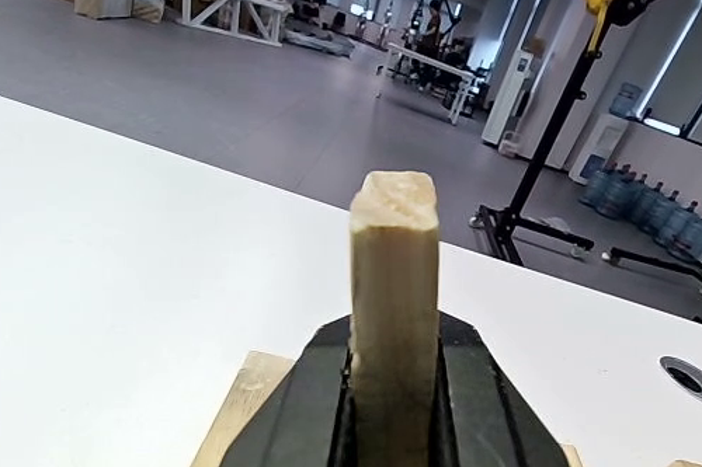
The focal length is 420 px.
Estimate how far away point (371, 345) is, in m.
0.064
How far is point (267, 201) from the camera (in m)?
0.395
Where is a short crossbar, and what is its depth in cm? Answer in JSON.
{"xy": [393, 229], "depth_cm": 5.9}
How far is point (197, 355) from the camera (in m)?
0.222
